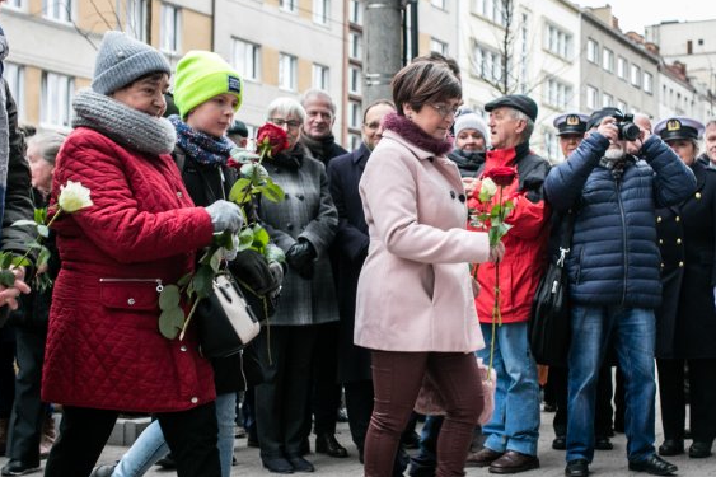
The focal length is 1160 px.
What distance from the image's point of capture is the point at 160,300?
4106 millimetres

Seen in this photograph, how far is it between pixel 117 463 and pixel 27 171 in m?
1.32

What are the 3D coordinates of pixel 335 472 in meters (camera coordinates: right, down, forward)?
(-0.14, 1.45, 7.15)

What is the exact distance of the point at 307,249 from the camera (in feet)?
23.2

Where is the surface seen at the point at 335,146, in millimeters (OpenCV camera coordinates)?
(-159, -645, 8249)

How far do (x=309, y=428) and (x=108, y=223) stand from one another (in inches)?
151

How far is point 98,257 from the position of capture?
4.13m

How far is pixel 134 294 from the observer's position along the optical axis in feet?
13.5

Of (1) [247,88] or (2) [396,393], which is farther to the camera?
(1) [247,88]

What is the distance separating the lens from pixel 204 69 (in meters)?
4.76

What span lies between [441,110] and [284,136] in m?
0.73

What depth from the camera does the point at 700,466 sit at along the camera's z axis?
24.1 feet

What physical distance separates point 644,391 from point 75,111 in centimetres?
416

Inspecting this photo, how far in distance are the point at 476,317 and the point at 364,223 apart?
2691 millimetres

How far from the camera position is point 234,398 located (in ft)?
15.3

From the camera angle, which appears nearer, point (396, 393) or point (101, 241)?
point (101, 241)

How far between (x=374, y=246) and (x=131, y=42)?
4.80 feet

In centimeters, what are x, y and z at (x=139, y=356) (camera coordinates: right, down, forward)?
(-76, 41, 405)

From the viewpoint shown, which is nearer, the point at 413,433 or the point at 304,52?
the point at 413,433

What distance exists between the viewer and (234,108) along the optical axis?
489 cm

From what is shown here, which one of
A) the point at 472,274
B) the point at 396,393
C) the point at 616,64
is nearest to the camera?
the point at 396,393

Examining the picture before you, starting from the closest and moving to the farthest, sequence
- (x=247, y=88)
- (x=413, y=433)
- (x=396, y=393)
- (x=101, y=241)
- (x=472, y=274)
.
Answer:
(x=101, y=241), (x=396, y=393), (x=472, y=274), (x=413, y=433), (x=247, y=88)

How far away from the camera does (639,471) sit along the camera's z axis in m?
7.07
